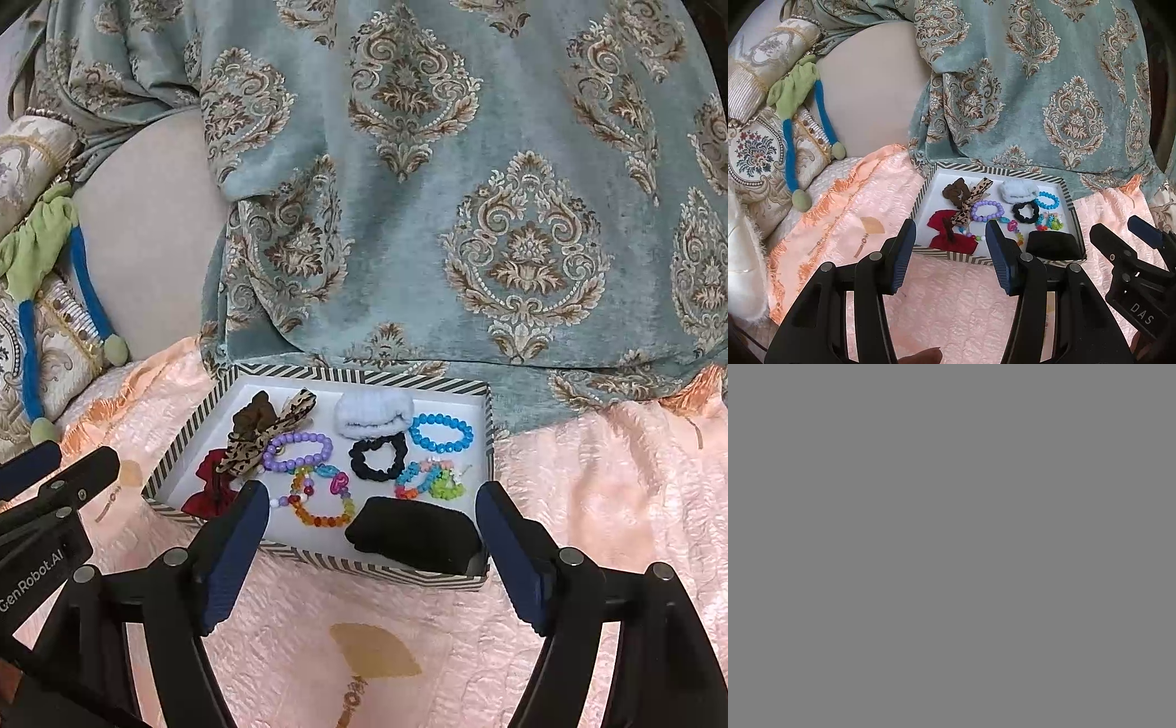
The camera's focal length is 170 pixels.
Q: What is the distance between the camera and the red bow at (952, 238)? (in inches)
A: About 11.2 inches.
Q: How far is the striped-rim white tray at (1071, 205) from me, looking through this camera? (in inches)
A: About 12.2 inches from the camera.
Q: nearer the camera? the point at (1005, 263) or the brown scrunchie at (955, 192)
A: Going with the point at (1005, 263).
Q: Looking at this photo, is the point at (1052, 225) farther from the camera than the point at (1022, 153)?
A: no
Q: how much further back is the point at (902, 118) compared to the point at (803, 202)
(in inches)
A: Roughly 5.9 inches farther from the camera.
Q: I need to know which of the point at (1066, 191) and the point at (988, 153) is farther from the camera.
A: The point at (988, 153) is further.
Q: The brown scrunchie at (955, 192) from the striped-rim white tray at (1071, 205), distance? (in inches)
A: Around 10.3 inches, point to point.
